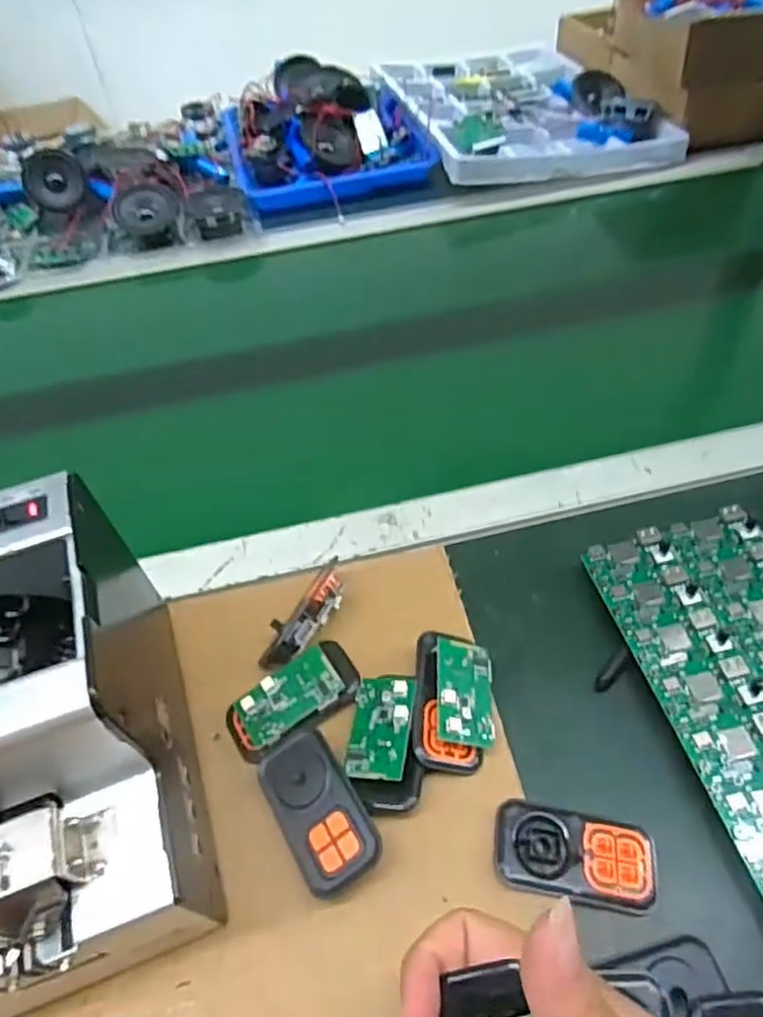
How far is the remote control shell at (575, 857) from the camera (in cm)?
31.0
